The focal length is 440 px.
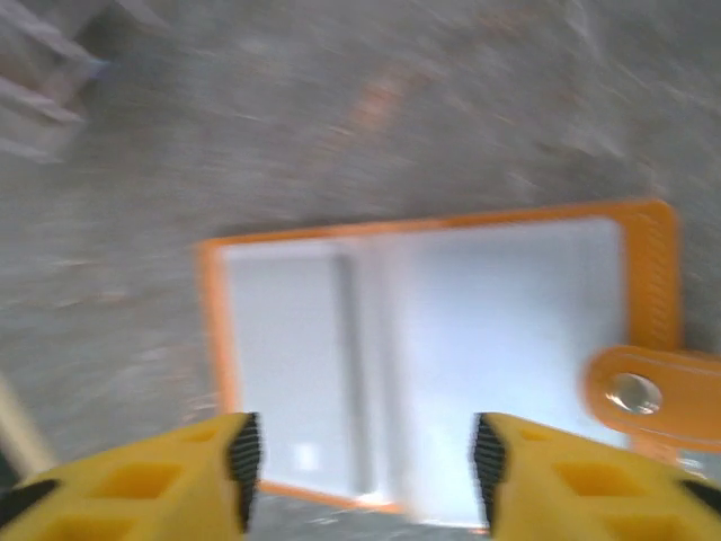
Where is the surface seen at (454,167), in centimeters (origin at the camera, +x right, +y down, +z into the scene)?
(2.8, -3.1, 13.6)

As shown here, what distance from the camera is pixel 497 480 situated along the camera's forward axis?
3.11 inches

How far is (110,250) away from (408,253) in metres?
0.154

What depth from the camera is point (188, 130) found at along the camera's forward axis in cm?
17.9

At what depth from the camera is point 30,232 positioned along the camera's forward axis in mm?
235

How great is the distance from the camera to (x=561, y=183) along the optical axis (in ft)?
0.407

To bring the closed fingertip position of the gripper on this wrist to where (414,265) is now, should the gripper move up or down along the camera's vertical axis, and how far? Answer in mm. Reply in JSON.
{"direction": "up", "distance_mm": 36}

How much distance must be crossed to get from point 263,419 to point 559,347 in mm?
112

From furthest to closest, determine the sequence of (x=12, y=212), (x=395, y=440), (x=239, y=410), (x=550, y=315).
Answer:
(x=12, y=212) → (x=239, y=410) → (x=395, y=440) → (x=550, y=315)

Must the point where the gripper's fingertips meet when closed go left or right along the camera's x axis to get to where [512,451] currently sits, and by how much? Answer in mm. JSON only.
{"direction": "right", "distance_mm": 24}

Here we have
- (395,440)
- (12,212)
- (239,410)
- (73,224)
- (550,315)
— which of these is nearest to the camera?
(550,315)

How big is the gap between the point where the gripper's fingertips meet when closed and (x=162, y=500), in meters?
0.045

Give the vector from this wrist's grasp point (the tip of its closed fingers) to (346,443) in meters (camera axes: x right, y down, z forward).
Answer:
(-0.007, 0.027, 0.062)

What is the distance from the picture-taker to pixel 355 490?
15.7 cm

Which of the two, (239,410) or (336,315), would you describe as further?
(239,410)

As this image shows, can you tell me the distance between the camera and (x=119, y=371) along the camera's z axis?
22.0 cm

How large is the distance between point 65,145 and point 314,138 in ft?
0.464

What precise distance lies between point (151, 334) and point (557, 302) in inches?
6.96

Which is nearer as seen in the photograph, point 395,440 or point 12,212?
point 395,440

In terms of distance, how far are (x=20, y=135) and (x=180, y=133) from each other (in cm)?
7.3

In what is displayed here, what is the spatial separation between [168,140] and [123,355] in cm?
10.9

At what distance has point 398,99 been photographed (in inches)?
5.54

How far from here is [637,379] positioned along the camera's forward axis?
113 mm

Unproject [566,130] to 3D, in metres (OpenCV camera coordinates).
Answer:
(0.056, -0.038, 0.122)

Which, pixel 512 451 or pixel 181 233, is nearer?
pixel 512 451

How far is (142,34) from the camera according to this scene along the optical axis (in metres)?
0.182

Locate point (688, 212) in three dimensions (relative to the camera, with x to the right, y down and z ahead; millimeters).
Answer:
(84, -14, 113)
